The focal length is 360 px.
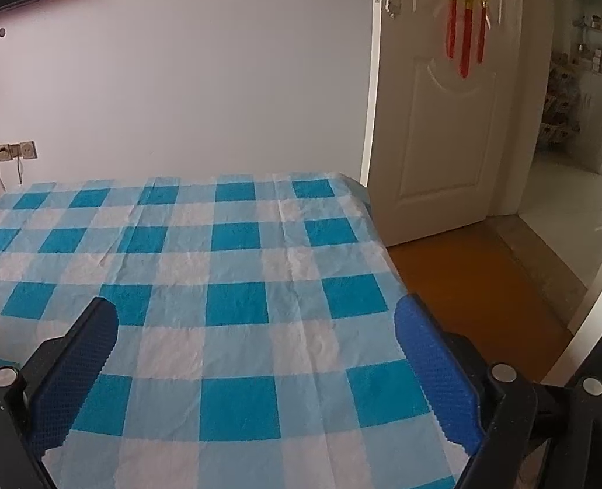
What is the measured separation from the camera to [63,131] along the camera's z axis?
135.2 centimetres

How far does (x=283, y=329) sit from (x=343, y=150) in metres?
1.396

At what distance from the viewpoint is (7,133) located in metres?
1.295

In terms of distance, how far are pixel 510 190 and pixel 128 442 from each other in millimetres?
1954

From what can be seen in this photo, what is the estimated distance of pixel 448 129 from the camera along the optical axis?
4.102 feet

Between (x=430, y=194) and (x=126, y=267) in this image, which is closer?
(x=126, y=267)

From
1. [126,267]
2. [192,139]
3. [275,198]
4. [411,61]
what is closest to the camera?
[126,267]

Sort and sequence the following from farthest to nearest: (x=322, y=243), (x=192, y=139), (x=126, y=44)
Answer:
(x=192, y=139) > (x=126, y=44) > (x=322, y=243)

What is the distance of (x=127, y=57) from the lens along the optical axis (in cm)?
122.0

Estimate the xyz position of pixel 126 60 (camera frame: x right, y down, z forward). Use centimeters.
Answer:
(-71.9, -75.9, 122.5)

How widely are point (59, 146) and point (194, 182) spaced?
1.352m

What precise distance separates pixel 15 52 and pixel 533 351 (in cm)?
246.8

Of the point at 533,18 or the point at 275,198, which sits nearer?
the point at 275,198

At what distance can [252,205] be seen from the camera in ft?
1.600

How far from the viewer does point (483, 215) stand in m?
1.653

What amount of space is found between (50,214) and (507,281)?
5.064ft

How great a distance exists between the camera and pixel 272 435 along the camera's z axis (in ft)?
0.764

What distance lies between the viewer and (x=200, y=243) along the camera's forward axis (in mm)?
412

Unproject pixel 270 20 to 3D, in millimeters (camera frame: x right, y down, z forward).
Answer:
(-102, -882, 1224)

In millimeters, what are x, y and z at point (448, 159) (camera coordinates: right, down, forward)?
(597, -324, 1328)

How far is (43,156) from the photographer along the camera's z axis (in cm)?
140.4

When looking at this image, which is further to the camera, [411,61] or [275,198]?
[411,61]

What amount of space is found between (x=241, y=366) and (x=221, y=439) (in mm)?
68
